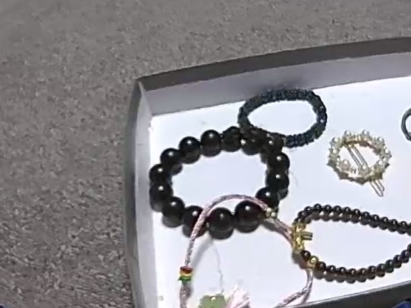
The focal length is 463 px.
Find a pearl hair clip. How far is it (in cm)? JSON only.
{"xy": [359, 158], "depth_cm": 28.1}
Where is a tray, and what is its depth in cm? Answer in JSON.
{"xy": [366, 299], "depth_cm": 18.7}
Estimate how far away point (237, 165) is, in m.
0.288
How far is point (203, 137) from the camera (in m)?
0.294
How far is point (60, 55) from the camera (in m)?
0.399
